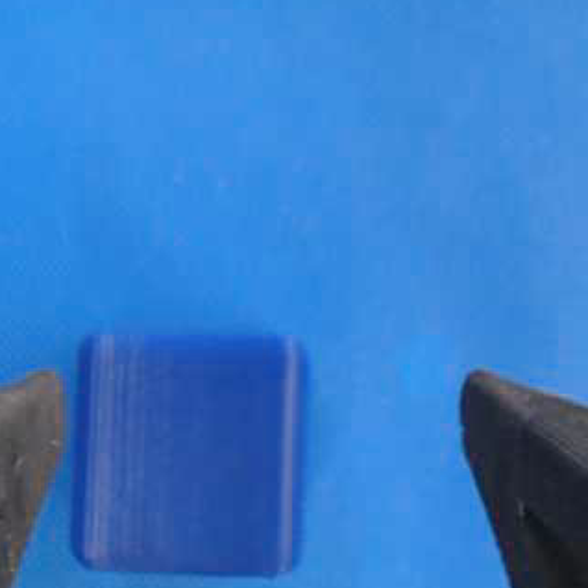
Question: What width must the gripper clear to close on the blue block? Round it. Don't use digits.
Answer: Four centimetres.

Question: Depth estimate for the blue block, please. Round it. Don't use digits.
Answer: Twenty centimetres.

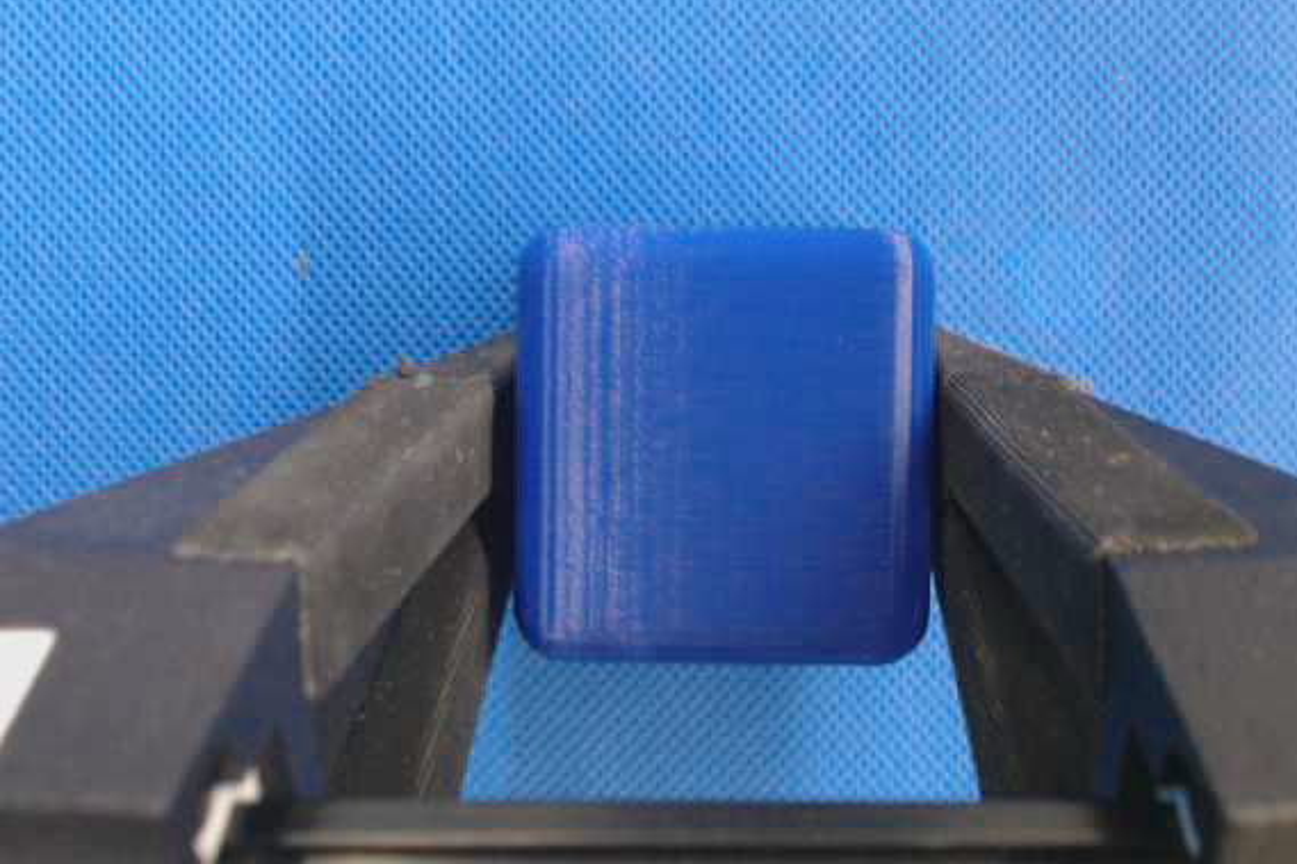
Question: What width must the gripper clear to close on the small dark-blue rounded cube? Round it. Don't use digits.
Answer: Four centimetres.

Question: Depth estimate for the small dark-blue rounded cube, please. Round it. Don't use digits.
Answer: Thirteen centimetres.

